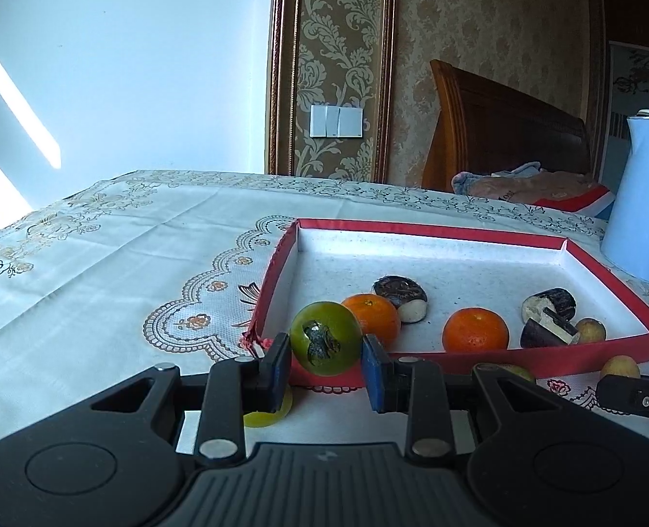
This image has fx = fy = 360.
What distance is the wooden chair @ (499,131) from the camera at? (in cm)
132.7 centimetres.
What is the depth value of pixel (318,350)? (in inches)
5.5 inches.
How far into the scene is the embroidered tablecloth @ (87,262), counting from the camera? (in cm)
31.5 centimetres.
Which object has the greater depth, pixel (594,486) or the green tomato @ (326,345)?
The green tomato @ (326,345).
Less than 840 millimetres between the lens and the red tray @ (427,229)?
Yes.
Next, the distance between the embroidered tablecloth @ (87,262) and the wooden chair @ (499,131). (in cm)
151.3 centimetres.
